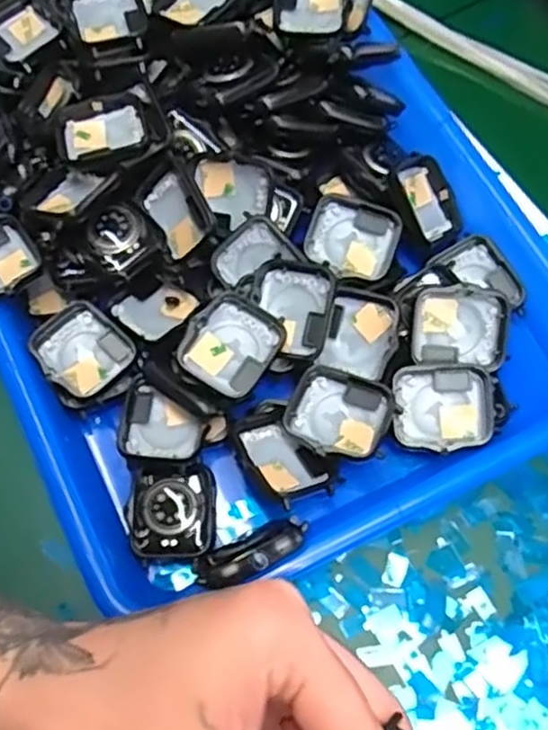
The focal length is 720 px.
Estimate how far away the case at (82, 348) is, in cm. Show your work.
Edges: (58, 313), (116, 395)
Real size ~ 4.7 cm
Size in pixels = sqrt((116 - 58)**2 + (395 - 313)**2) = 100 px
Distance = focal length * real size / size in pixels = 720 * 4.7 / 100 = 33.8 cm
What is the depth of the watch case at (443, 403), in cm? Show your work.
Edges: (393, 417), (495, 417)
Real size ~ 4.6 cm
Size in pixels = 495 - 393 = 102 px
Distance = focal length * real size / size in pixels = 720 * 4.6 / 102 = 32.5 cm
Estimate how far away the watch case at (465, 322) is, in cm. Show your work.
Edges: (411, 327), (507, 327)
Real size ~ 4.3 cm
Size in pixels = 507 - 411 = 96 px
Distance = focal length * real size / size in pixels = 720 * 4.3 / 96 = 32.2 cm
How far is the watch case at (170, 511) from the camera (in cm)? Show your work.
Edges: (168, 464), (168, 561)
Real size ~ 4.2 cm
Size in pixels = 561 - 464 = 97 px
Distance = focal length * real size / size in pixels = 720 * 4.2 / 97 = 31.2 cm
